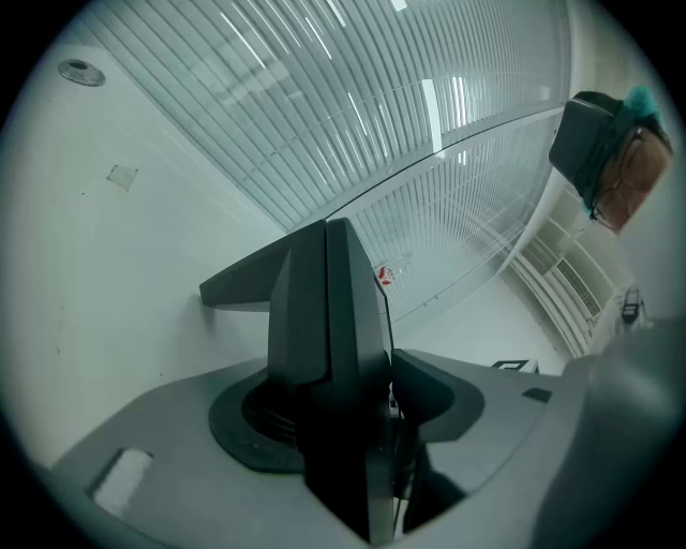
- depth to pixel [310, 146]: 25.3 cm
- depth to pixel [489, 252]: 104.9 cm
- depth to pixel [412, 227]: 52.3 cm
